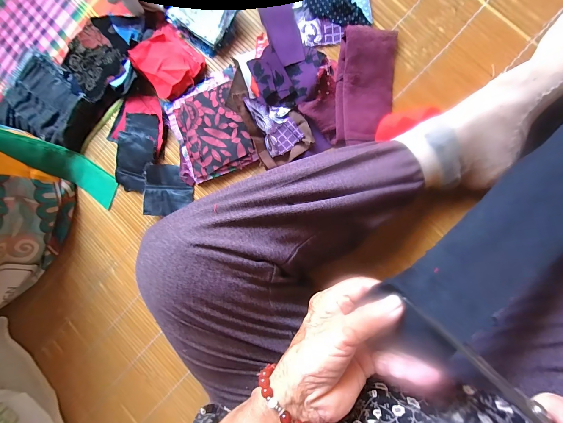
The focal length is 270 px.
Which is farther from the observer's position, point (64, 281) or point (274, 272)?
point (64, 281)

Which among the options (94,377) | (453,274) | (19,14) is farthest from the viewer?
(19,14)

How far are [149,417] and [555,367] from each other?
50.5 cm

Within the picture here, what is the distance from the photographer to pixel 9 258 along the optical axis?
372mm

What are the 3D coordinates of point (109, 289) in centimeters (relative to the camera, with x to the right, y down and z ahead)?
(-27.8, 12.6, 43.1)

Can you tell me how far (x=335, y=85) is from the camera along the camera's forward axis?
1.147ft

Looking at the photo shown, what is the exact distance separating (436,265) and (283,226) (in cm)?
13.3

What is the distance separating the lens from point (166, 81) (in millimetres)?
365

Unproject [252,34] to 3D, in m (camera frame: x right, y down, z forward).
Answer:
(-0.040, -0.243, 0.366)

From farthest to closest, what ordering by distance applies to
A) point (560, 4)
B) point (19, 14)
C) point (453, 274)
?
point (19, 14)
point (560, 4)
point (453, 274)

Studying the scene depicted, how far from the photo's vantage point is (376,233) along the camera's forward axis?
1.146 ft

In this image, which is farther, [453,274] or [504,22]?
[504,22]

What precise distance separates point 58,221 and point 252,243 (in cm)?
36.9

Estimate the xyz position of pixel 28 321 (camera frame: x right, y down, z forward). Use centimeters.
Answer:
(-41.4, 17.9, 43.5)

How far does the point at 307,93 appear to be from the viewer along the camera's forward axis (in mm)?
346

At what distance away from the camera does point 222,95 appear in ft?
1.168

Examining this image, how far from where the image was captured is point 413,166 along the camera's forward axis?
0.287 metres

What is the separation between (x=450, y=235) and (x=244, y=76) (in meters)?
0.311

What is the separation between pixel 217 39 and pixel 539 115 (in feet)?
1.271

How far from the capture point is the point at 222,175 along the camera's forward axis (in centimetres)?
37.3

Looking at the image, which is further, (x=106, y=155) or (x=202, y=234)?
(x=106, y=155)

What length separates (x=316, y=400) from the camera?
189 millimetres

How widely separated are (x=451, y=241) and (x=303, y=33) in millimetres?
312
